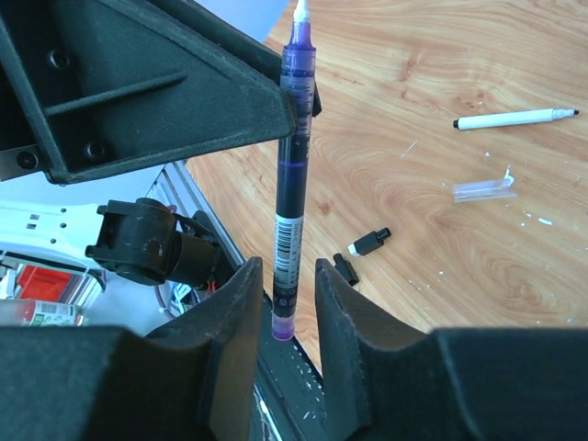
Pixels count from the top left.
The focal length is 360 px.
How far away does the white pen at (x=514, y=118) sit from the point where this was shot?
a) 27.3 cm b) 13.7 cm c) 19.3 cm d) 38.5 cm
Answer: a)
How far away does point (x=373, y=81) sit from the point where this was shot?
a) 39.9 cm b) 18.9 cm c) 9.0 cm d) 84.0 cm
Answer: a)
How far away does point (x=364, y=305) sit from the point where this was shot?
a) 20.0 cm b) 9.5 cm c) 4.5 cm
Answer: b)
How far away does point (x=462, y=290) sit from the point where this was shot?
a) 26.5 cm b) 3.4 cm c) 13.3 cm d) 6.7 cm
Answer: a)
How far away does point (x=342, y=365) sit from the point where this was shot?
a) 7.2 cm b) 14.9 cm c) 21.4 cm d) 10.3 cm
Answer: a)
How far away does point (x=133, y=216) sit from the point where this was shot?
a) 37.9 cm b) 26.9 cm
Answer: a)
